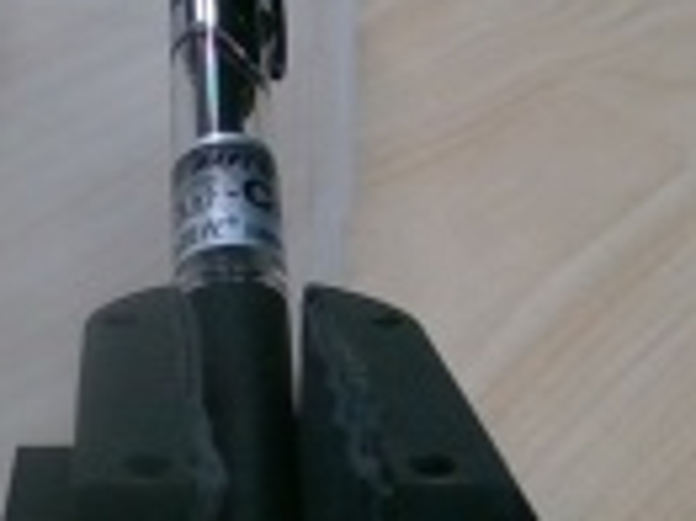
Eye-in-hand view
The vector from the surface at <305, 188> to the surface at <82, 146> has a length of 4 centimeters.
Of the surface at <82, 146> and the surface at <204, 273>, the lower depth value goes to the surface at <204, 273>.
Of the surface at <401, 215> and the surface at <45, 417>, the camera is closer to the surface at <45, 417>.
From the viewpoint of this photo, the surface at <544, 481> is 18 centimeters away.
Taking depth into account, the surface at <544, 481> and the surface at <204, 273> are 9 centimeters apart.
The range from the camera to the surface at <305, 188> is 20 centimeters.
The surface at <45, 417> lies at a distance from the surface at <401, 215> of about 7 centimeters.
Seen from the camera, the surface at <34, 135> lies at a depth of 20 centimeters.
